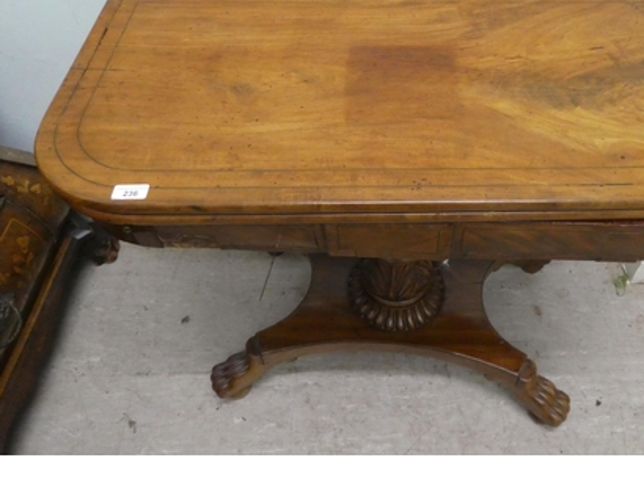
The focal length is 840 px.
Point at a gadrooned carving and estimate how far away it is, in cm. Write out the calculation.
Position in the image: (396, 292)
Opposite edges: (349, 289), (443, 295)
Size in pixels = √((443 - 349)² + (295 - 289)²) = 94 px
Physical size ≈ 15.7 cm
Distance = focal length × physical size / size in pixels = 840 × 15.7 / 94 = 140.3 cm
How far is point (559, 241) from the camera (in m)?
1.041
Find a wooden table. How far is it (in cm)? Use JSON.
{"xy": [401, 149], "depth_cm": 103.4}
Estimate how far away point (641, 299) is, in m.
1.548
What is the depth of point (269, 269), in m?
1.596
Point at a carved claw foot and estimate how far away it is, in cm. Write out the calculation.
Position in the image: (541, 396)
Opposite edges: (520, 371), (563, 421)
Size in pixels = √((563 - 520)² + (421 - 371)²) = 66 px
Physical size ≈ 10.7 cm
Distance = focal length × physical size / size in pixels = 840 × 10.7 / 66 = 136.2 cm
